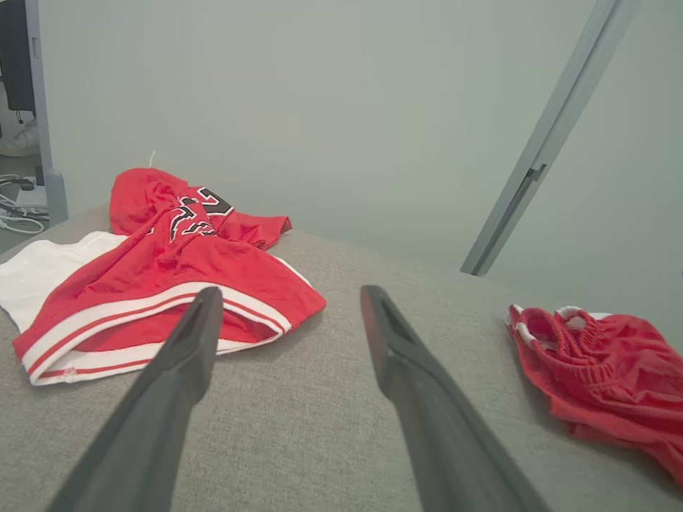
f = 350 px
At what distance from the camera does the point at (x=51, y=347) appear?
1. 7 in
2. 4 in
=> 1
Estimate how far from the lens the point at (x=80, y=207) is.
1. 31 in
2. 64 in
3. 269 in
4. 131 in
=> 1
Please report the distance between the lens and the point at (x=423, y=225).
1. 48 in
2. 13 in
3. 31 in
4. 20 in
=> 3
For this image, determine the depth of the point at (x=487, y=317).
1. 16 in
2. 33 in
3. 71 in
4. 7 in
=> 1
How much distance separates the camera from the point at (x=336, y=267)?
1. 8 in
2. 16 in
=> 2
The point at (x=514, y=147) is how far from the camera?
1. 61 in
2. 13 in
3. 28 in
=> 3
